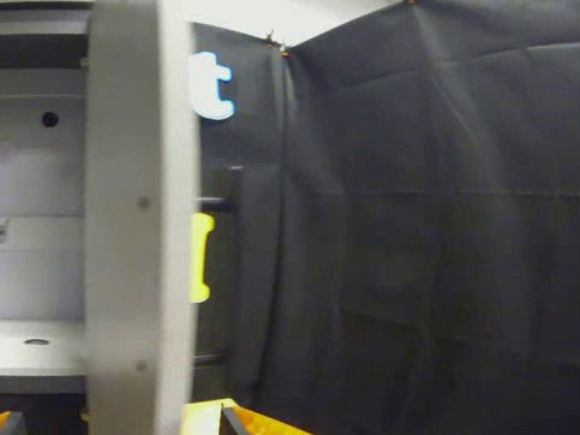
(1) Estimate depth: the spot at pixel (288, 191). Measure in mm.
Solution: 1343
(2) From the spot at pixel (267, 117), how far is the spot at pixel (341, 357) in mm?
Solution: 918
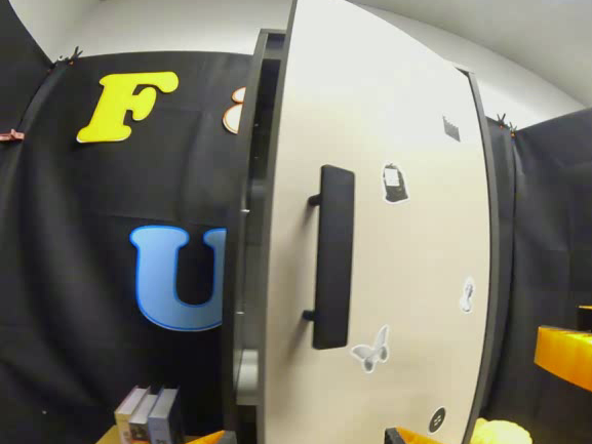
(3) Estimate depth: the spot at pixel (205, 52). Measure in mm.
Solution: 1039
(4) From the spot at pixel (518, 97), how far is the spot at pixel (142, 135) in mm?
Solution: 1770
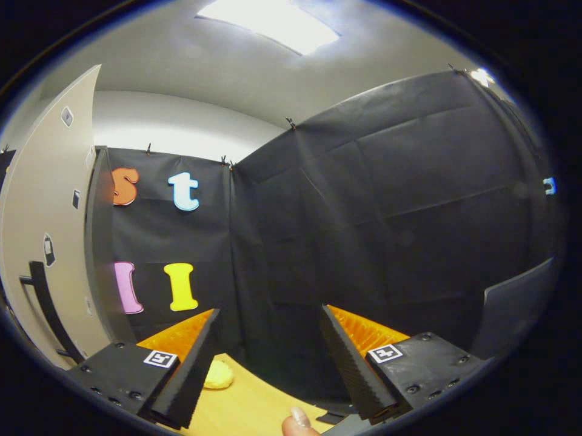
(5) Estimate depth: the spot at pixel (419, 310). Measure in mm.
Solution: 524
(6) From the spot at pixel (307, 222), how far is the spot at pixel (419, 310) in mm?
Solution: 652
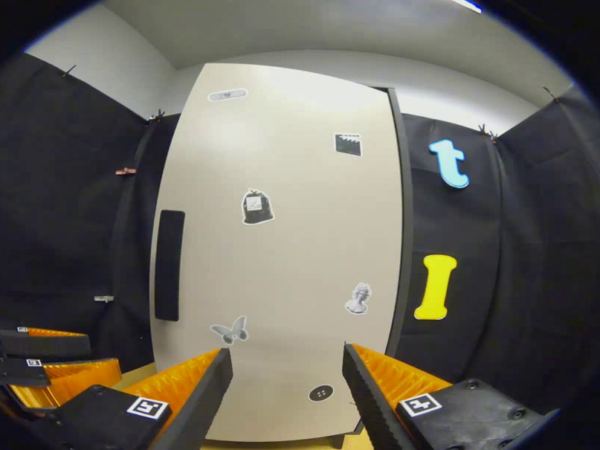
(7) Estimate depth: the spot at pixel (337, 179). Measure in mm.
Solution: 365
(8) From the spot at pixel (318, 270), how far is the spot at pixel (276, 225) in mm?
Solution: 96
